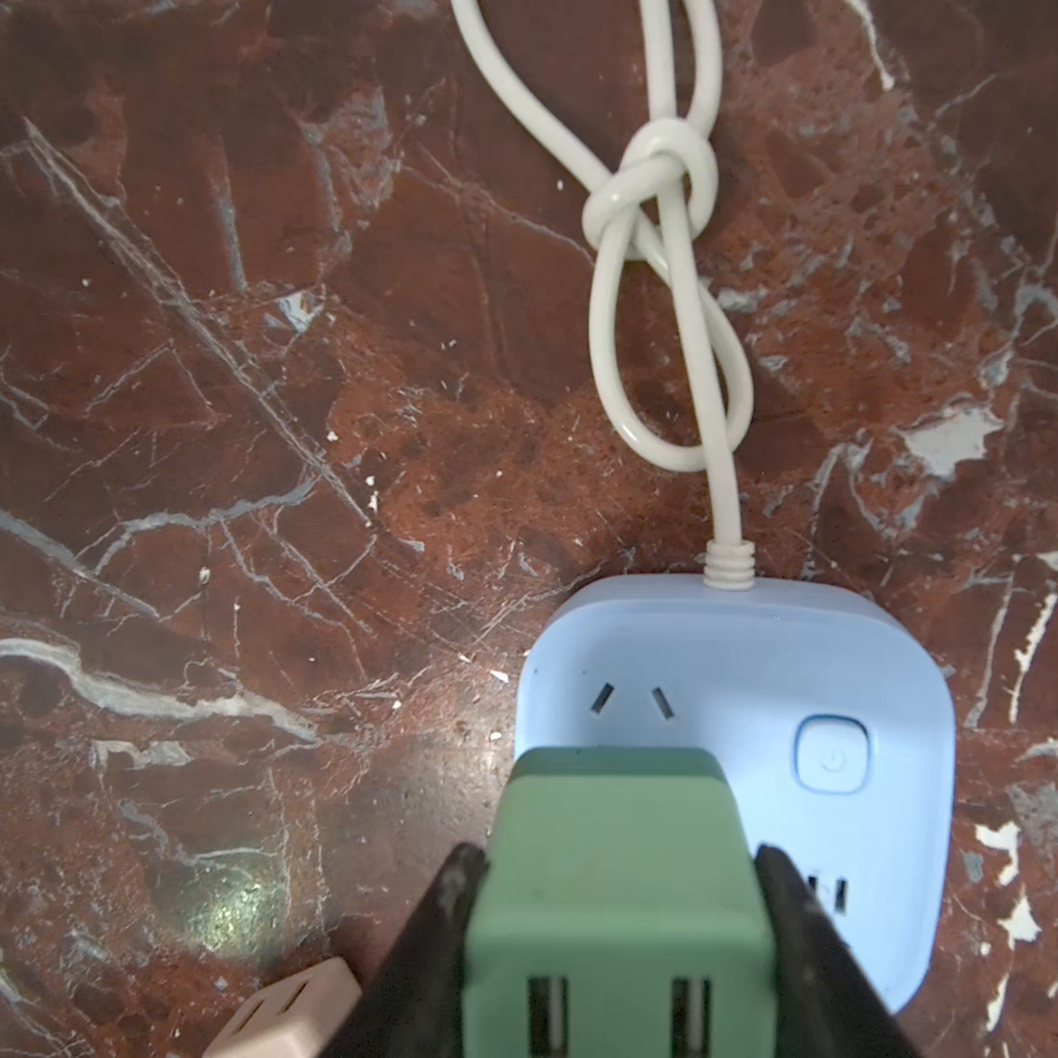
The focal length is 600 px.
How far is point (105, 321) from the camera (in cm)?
17.2
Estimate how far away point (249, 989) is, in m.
0.20
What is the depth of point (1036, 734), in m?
0.15
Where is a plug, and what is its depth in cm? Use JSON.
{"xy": [288, 1019], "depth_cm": 17.0}
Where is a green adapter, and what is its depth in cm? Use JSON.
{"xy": [617, 931], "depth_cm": 7.4}
